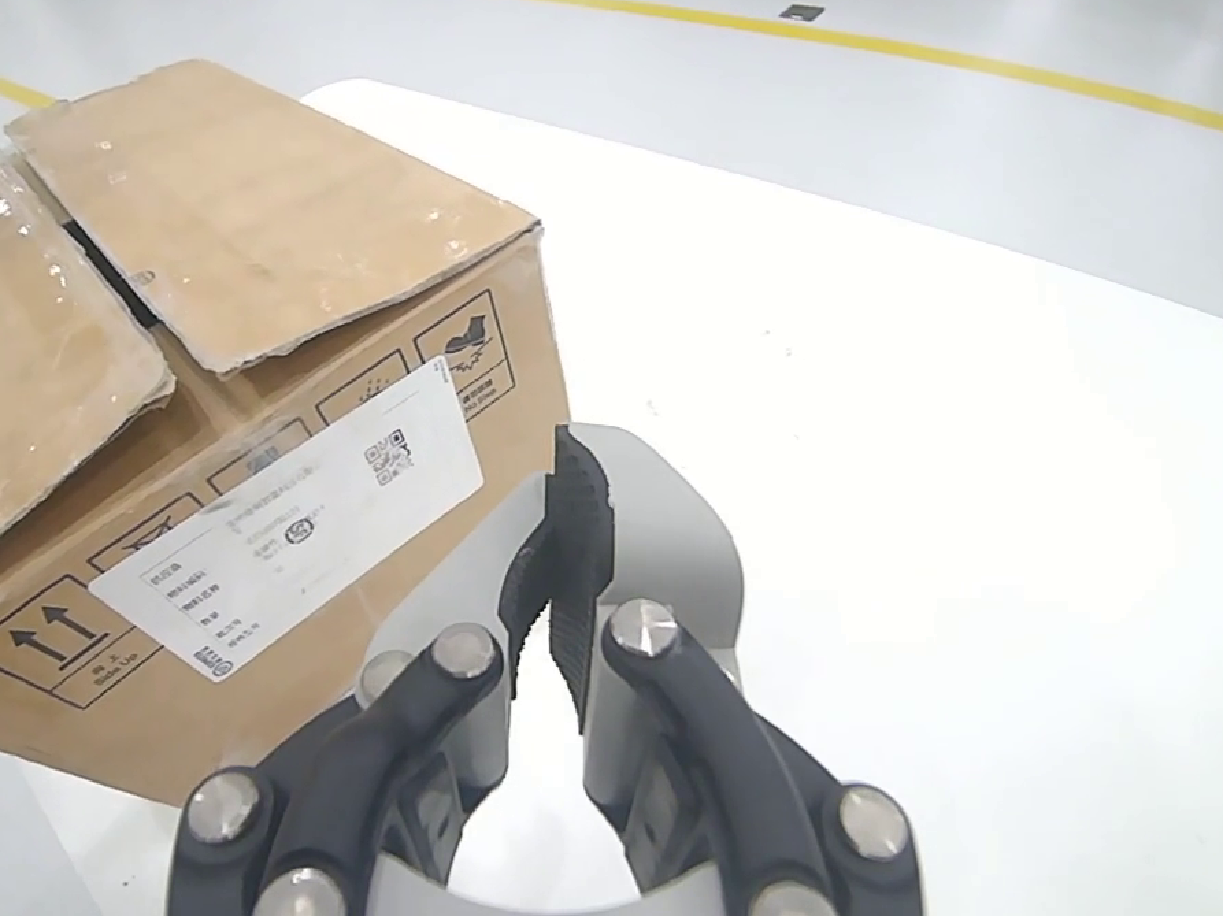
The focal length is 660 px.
From where the picture was taken, the white label near [303, 530] is about 9.0 inches away.
From one end to the other, the white label near [303, 530] is roughly 5.0 inches.
The box near [34, 434] and the white label near [303, 530] sit about 3.2 inches from each other.
